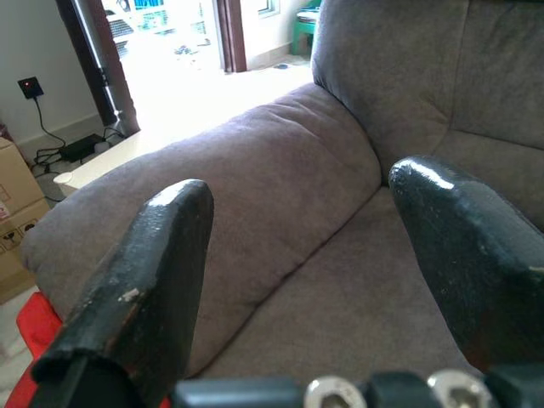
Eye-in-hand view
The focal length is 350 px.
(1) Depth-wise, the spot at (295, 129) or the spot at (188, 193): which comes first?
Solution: The spot at (188, 193)
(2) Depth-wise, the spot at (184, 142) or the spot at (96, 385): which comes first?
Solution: The spot at (96, 385)
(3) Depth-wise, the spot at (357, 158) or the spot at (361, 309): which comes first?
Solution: The spot at (361, 309)
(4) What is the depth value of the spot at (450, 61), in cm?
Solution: 54.0 cm
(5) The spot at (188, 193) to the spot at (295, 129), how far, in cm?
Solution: 50.9 cm
